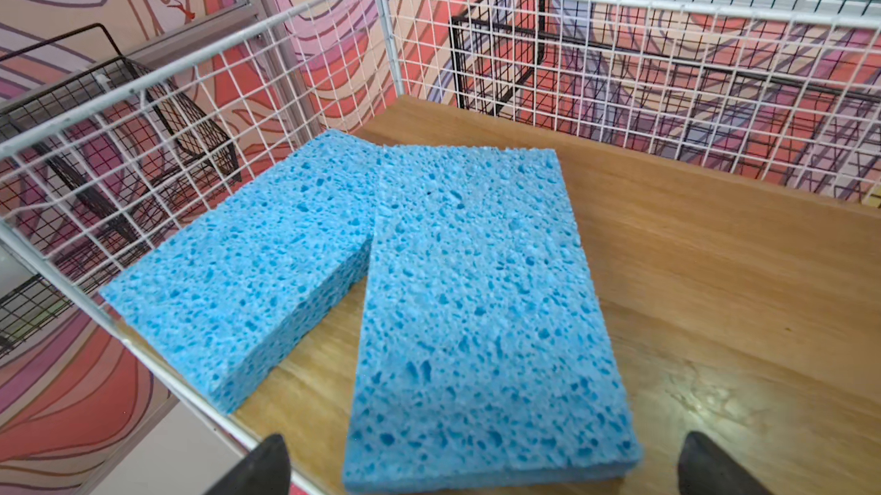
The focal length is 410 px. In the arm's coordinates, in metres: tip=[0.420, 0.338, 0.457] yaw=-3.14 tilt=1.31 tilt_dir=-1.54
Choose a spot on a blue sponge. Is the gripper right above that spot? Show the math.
Blue sponge: at (491, 399)
Spot straight below the gripper: (477, 472)
Gap right in the image ≈ 0.004 m
Gap up in the image ≈ 0.016 m
Image right, in the arm's axes = (cos(yaw), sin(yaw)) = (cos(-3.14), sin(-3.14)) = (-1.000, -0.002)
Image up, in the arm's axes = (-sin(yaw), cos(yaw)) = (0.002, -1.000)
Move = gap right × image right + gap up × image up = 0.004 × (-1.000, -0.002) + 0.016 × (0.002, -1.000) = (-0.004, -0.016) m
Goal = tip + move = (0.420, 0.338) + (-0.004, -0.016) = (0.416, 0.322) m
Distance to move = √((-0.004)² + (-0.016)²) = 0.016 m
Lined up (within 0.02 m)? 0.016 < 0.02, so yes
